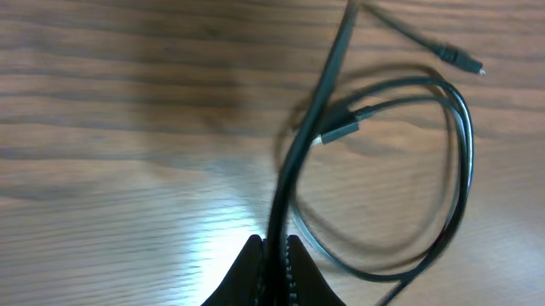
(1) What's the depth of the spot at (32, 204) in this frame?
Solution: 13.1 centimeters
(2) Checking: how far is the spot at (413, 88) from my camera right now?
Solution: 16.7 centimeters
(3) What's the camera's distance to the spot at (342, 87)?
Solution: 15.7 centimeters
(4) What's the depth to the spot at (81, 14)?
Solution: 12.4 centimeters
(5) Which is at less depth: the spot at (393, 206) or the spot at (330, 66)?
Solution: The spot at (330, 66)
(6) What's the distance to the spot at (265, 29) from the camera position?
Solution: 14.3 centimeters
